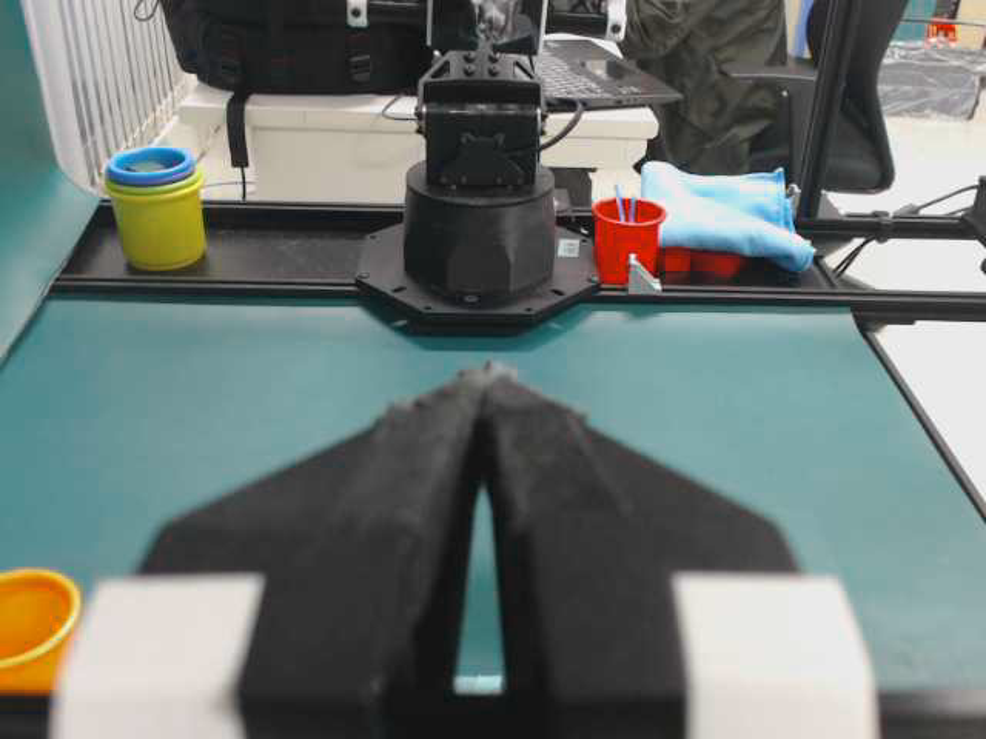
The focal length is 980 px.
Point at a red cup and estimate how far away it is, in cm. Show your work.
Pixel: (627, 240)
Endpoints: (593, 243), (658, 243)
Apparent size = 658 - 593 = 65 px
Real size ~ 4.9 cm
Distance = focal length * real size / apparent size = 980 * 4.9 / 65 = 73.9 cm
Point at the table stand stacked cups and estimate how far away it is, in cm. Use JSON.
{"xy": [154, 203], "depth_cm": 73.0}
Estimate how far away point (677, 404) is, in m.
0.62
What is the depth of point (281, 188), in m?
1.27
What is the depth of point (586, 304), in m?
0.73
